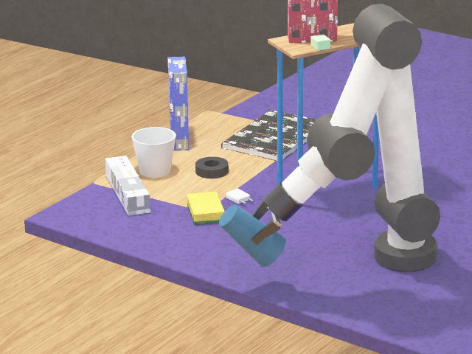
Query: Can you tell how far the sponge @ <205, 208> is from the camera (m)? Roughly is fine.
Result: 3.1 m.
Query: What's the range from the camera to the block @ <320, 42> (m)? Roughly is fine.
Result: Estimated at 3.1 m.
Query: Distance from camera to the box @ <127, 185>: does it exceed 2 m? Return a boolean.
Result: true
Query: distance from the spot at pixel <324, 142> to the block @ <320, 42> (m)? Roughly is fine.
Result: Straight line: 0.4 m.
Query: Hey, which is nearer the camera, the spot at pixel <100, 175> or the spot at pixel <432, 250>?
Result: Closer: the spot at pixel <432, 250>
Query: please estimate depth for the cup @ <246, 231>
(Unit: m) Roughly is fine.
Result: I'd say 2.8 m.
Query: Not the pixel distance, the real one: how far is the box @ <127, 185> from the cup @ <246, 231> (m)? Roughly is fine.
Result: Just about 0.4 m.
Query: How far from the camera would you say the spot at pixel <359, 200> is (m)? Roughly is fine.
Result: Somewhere near 3.2 m.
